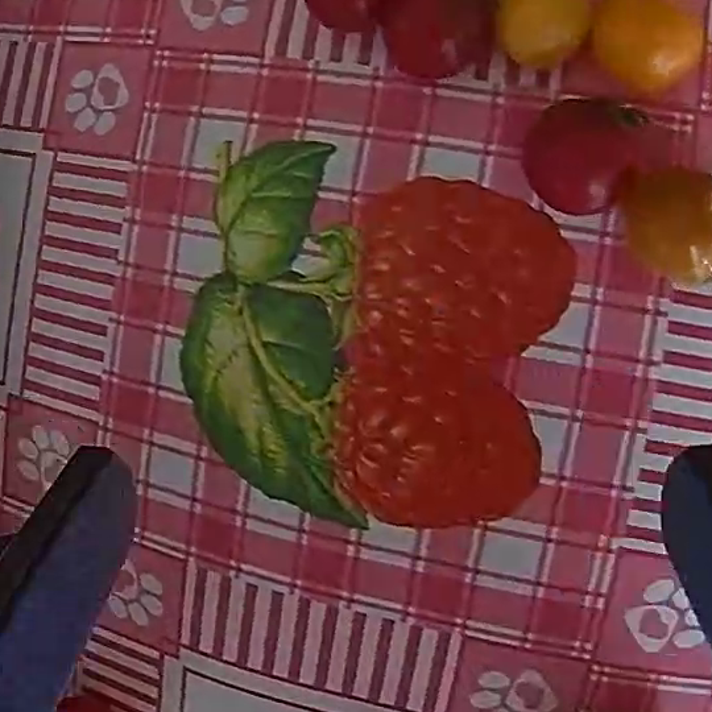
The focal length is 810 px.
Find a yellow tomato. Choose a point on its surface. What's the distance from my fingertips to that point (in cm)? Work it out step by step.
Where the fingertips would meet: at (402, 469), depth ≈ 12.9 cm
Yellow tomato: at (543, 21), depth ≈ 15.4 cm
Forward = object depth − fingertip depth = 15.4 − 12.9 = 2.5 cm
Right of the fingertips ≈ 2.8 cm
Down from the fingertips ≈ -8.1 cm
Distance = √(forward² + right² + down²) = √(2.5² + 2.8² + (-8.1)²) = 8.9 cm
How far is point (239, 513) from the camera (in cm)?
18.1
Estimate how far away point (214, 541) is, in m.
0.182
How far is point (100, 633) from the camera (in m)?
0.190
